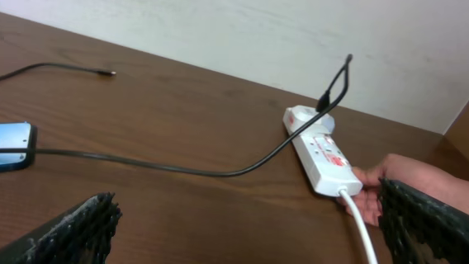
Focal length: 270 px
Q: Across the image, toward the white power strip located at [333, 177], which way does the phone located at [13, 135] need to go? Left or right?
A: right
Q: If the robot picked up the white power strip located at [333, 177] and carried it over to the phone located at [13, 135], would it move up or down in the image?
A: up
